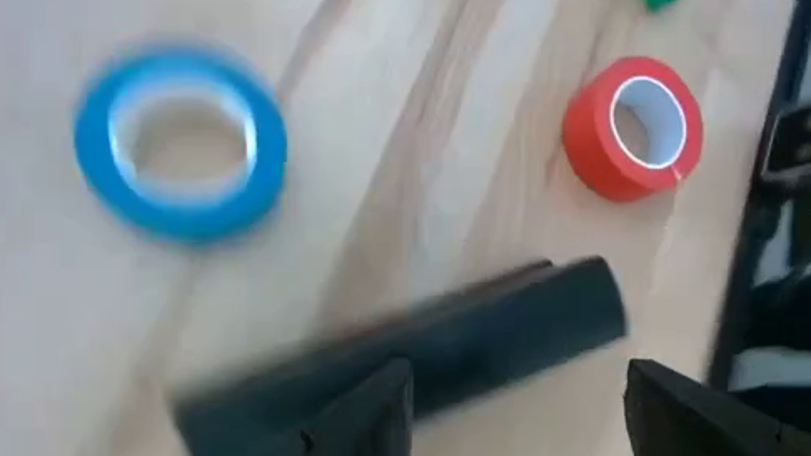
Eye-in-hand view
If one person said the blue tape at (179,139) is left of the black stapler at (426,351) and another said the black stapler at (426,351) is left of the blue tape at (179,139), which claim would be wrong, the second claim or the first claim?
the second claim

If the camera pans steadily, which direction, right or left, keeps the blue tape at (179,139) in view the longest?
left

